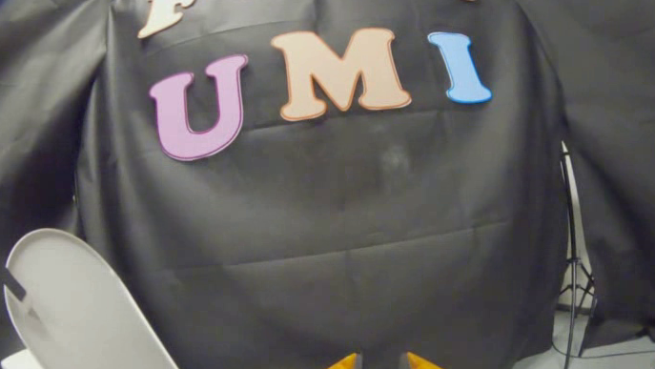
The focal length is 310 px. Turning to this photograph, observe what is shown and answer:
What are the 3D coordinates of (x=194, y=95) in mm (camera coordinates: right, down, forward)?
(-355, -269, 715)

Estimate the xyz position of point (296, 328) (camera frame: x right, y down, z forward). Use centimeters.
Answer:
(-8.8, 38.4, 65.3)

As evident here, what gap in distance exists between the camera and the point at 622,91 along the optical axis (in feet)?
2.054

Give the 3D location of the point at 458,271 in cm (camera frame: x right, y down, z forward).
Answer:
(31.4, 24.0, 67.1)

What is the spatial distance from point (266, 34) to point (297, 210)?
54.8 centimetres

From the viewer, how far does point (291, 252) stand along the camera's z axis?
66.8 cm

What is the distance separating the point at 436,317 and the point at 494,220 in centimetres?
32.2

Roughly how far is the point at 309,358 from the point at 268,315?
0.176 metres

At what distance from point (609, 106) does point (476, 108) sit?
54.9 cm

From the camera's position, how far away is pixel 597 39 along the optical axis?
647 millimetres

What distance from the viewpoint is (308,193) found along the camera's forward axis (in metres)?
0.687

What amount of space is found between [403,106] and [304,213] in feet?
1.238

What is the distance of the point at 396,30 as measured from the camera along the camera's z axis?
749mm

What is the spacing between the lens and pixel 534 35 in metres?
0.809

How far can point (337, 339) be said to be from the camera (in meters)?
0.654

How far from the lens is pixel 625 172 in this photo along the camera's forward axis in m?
0.668

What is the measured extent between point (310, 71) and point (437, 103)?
33.3 cm

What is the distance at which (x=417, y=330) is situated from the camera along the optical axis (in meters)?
0.664
